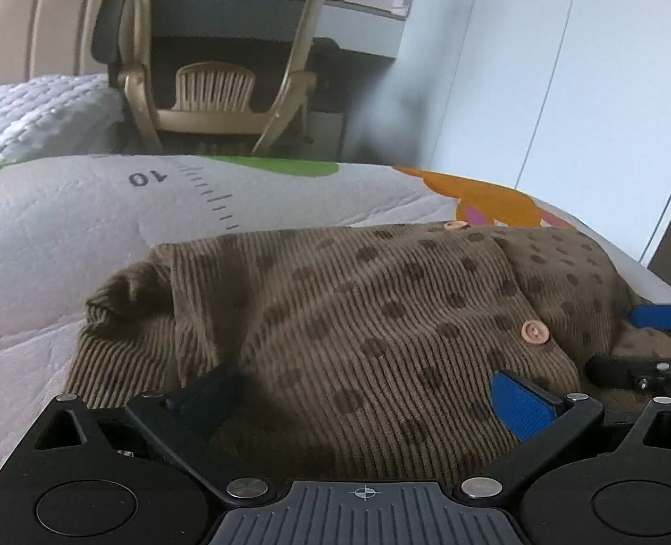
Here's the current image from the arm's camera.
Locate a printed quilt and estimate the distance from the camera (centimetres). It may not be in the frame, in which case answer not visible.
(x=44, y=255), 20.9 centimeters

